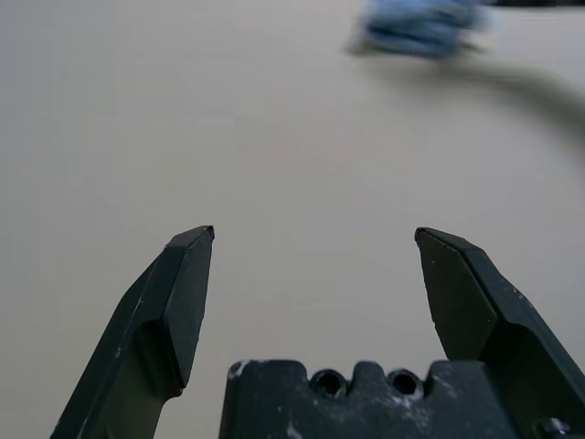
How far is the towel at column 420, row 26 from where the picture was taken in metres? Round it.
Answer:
about 0.46 m
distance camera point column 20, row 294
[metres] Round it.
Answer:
about 0.25 m
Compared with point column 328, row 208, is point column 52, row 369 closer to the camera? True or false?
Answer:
true
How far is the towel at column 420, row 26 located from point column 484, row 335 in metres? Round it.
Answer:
about 0.48 m
